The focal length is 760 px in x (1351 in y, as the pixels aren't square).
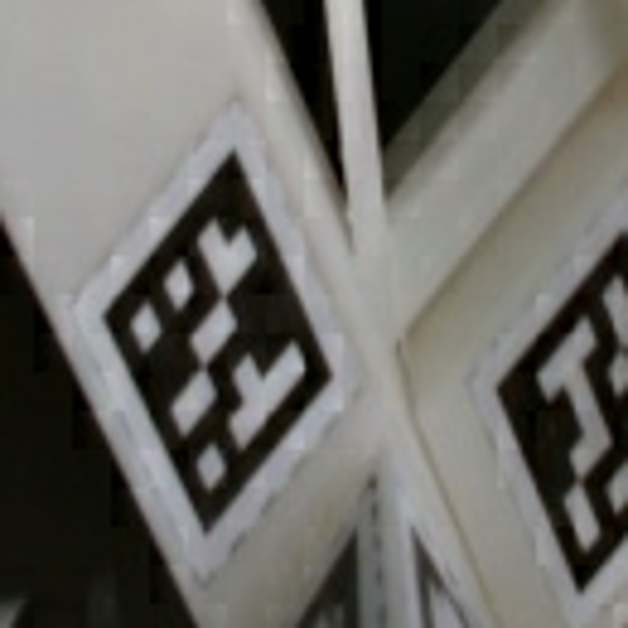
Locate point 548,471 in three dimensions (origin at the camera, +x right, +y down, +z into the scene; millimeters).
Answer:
(31, 12, 99)

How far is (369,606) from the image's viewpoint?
78 millimetres

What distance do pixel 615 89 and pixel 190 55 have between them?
2.17 inches

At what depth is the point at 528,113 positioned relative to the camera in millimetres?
100

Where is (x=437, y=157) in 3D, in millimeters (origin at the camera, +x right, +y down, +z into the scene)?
(17, -13, 107)

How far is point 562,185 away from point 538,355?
1.3cm

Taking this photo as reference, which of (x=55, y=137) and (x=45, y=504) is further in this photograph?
(x=45, y=504)

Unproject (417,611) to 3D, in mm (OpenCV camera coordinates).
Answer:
(10, 17, 77)

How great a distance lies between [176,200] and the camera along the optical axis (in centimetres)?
9.4

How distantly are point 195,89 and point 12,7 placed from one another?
21 mm

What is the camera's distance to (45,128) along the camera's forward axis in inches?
3.63

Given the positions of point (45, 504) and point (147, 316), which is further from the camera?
point (45, 504)

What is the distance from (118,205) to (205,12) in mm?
17

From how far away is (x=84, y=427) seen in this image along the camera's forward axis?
0.202 m

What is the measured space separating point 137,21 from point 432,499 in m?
0.050

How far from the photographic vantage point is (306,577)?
99 millimetres

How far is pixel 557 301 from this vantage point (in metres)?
0.096

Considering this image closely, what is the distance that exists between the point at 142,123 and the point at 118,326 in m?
0.014

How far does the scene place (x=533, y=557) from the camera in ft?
0.331

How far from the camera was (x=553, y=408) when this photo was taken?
98 millimetres

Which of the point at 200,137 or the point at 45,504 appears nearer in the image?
the point at 200,137
